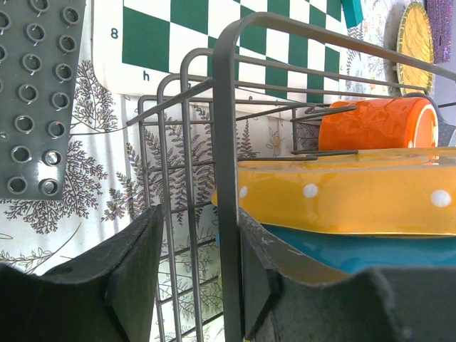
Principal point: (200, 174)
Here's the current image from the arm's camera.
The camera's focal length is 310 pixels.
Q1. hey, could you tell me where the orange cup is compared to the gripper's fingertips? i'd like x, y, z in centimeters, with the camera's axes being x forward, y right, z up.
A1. 12.9, 17.7, 6.6

